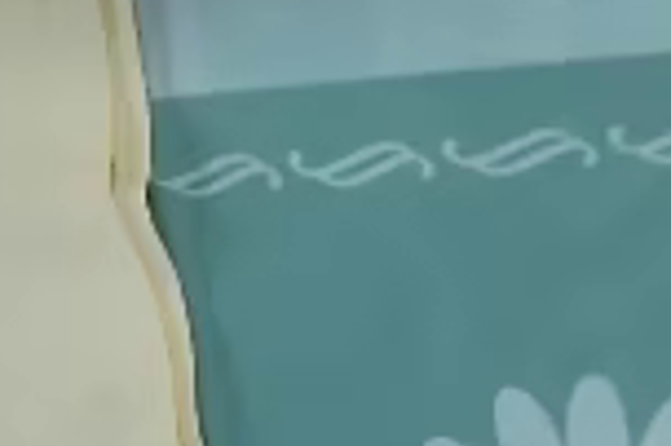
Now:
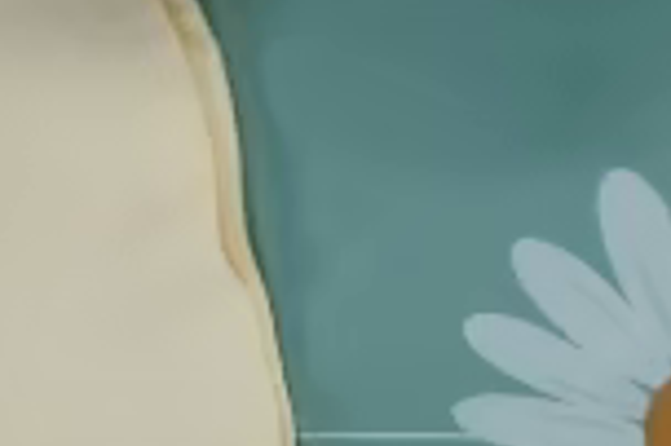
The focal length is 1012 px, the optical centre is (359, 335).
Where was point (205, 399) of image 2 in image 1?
out of view
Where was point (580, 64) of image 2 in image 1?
[480, 305]
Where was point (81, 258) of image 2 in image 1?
[45, 440]
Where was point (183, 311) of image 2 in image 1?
out of view
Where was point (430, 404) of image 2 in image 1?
out of view
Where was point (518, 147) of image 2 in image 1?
[430, 366]
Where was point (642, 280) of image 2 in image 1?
out of view
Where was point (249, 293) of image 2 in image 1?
out of view
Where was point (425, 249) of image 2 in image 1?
[353, 442]
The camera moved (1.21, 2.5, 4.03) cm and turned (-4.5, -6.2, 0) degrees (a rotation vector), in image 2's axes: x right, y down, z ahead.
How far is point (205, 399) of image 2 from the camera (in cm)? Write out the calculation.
In image 1: out of view, so can't triangulate
Depth ≈ 25.2 cm
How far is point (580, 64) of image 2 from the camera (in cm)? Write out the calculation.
In image 1: (480, 305)
Lens distortion: small
Corrected for the turn = (480, 305) rotated by (4.5, 6.2, 0) degrees = (594, 224)
Shift in y = 224 − 64 = 160 px
Pixels from centre = 224 − 335 = -111 px
Depth = (focal length × move down − pixels from centre × move ahead) / shift = (1012 × 2.5 − (-111) × 4.03) / 160 = (2530 − (-447.33)) / 160 = 2977.33 / 160 = 18.6 cm
